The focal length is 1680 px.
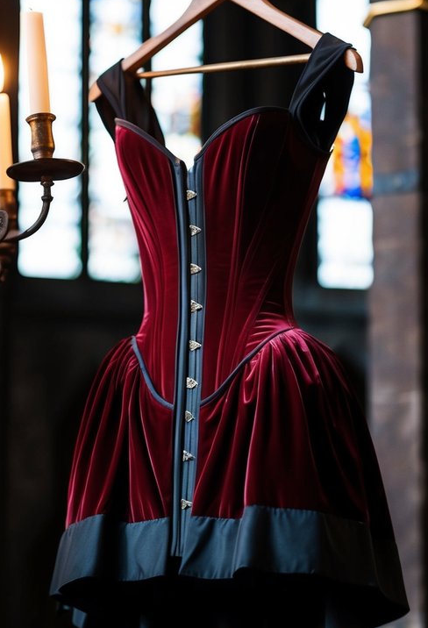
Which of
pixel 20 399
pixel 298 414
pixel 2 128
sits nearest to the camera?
pixel 298 414

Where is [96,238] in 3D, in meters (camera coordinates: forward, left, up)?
(12.25, 0.86, 0.55)

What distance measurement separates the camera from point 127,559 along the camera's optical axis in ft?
11.5

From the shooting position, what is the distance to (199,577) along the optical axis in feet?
11.0

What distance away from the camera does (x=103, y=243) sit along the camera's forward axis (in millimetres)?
12259

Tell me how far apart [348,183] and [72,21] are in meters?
2.46

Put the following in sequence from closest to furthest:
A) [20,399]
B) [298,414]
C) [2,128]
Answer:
[298,414]
[2,128]
[20,399]

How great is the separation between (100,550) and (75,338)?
8.51m

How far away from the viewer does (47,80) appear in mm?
3565

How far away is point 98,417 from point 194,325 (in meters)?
0.32

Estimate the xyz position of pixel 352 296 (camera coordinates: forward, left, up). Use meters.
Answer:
(12.75, -1.05, 0.14)

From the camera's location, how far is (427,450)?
24.5ft

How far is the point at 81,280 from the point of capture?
39.6ft

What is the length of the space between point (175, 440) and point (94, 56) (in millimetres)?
9172

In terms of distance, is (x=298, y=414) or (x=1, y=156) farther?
(x=1, y=156)

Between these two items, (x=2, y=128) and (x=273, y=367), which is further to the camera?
(x=2, y=128)

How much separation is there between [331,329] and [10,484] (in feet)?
8.84

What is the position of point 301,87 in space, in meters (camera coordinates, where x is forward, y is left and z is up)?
(3.57, -0.19, 0.48)

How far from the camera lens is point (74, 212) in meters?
12.2

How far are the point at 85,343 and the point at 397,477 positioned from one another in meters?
4.86

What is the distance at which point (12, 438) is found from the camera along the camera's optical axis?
1180cm

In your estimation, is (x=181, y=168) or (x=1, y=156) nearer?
(x=181, y=168)

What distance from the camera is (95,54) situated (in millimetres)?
12405
